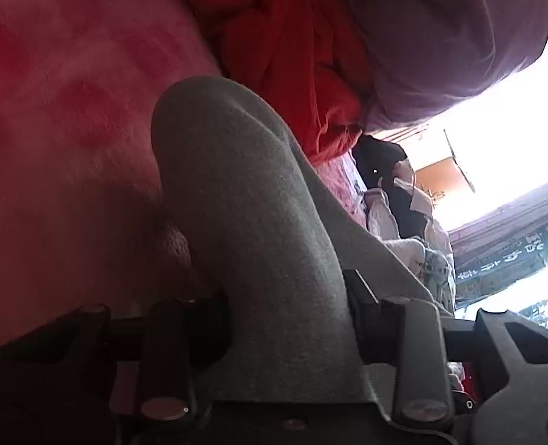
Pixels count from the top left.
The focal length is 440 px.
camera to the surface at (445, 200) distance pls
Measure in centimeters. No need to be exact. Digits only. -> 267
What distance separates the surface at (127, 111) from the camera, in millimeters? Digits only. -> 239
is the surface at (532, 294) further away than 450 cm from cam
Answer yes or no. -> No.
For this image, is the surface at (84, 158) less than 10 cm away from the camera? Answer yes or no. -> No.
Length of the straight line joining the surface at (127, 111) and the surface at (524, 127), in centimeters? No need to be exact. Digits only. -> 384
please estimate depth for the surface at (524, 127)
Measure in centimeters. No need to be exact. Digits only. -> 327
